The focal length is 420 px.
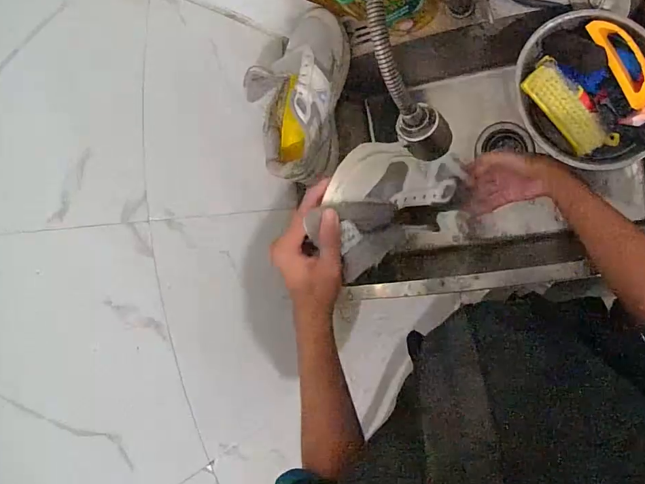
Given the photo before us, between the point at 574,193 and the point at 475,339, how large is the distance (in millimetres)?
231

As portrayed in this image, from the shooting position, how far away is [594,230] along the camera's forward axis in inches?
15.45

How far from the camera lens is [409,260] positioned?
2.702 feet

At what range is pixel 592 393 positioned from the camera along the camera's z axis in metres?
0.252

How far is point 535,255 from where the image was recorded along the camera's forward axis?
74.3cm

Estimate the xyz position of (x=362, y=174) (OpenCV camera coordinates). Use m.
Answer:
(0.043, -0.072, 0.444)

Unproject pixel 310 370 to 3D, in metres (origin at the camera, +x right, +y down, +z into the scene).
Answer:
(-0.017, 0.139, 0.445)

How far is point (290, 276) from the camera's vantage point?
0.443 meters

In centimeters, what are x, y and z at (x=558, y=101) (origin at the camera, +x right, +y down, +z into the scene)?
(26.7, -16.4, 40.8)

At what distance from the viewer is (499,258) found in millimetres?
760

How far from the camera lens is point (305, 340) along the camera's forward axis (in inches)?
17.45

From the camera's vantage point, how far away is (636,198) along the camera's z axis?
578 mm

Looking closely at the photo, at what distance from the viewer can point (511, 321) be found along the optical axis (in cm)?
34.9
